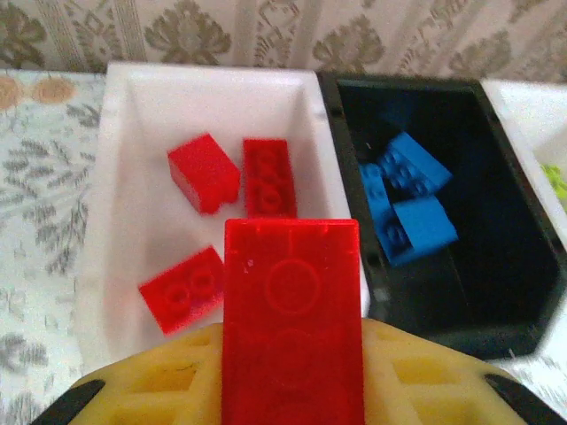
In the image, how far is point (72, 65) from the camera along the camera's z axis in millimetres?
291

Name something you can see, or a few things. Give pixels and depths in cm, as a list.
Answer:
- red brick (292,301): 7.9 cm

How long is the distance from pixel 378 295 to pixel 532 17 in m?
0.32

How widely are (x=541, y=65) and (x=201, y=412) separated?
0.46m

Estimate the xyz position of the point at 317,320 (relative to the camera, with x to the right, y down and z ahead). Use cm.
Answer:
(0.7, 2.4, 7.8)

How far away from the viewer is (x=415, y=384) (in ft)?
0.20

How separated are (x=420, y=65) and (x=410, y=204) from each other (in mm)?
182

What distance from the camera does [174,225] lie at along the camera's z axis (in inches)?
9.15

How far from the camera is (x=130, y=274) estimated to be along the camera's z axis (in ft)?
0.60

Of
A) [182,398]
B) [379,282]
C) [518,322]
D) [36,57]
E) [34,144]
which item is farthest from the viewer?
[36,57]

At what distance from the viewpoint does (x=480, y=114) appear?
0.23 m

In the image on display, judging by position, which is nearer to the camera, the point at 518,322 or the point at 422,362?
the point at 422,362

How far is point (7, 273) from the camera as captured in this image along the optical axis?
20.4cm

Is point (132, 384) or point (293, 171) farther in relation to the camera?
point (293, 171)

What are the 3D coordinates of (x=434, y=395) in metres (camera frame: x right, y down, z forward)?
(0.025, 0.031, 0.058)

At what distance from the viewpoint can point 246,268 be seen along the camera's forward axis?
7.9 centimetres

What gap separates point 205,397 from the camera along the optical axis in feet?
0.21

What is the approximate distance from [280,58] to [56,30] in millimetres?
179
